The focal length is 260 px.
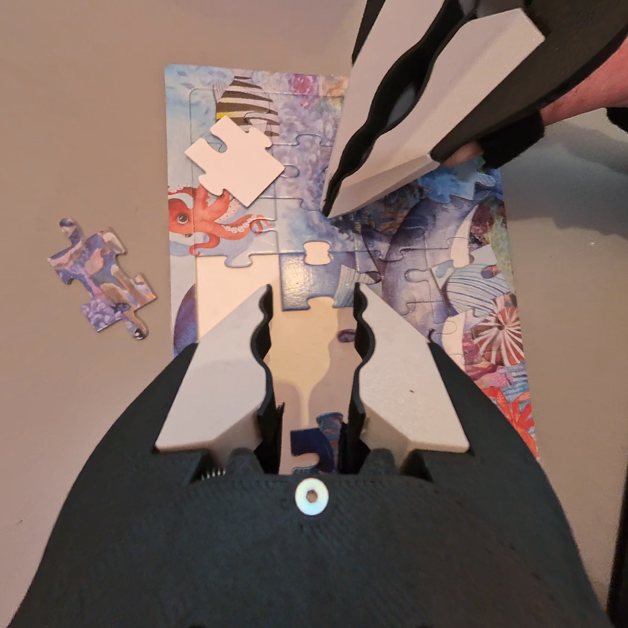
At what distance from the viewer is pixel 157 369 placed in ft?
0.466

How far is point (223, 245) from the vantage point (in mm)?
153

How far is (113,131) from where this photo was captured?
150 millimetres

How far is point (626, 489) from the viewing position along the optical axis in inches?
6.90

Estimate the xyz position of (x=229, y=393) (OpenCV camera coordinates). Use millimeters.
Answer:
(-24, 22, 74)

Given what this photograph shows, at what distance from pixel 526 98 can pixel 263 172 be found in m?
0.125

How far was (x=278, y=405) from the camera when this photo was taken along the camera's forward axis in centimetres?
14.9

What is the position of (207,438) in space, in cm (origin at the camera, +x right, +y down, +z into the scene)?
(-2.5, 3.0, 6.3)

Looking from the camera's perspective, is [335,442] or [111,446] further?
[335,442]

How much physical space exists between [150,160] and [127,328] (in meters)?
0.097

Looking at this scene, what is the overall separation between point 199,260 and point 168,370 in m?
0.087

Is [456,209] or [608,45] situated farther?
[456,209]

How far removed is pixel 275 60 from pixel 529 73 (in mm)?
152

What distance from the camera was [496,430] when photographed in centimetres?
6.4

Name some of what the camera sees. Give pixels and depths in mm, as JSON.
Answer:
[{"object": "black fingerless glove", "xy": [509, 136], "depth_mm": 108}]

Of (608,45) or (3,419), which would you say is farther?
(3,419)

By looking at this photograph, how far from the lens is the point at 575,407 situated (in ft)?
0.574

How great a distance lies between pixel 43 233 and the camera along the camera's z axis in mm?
140
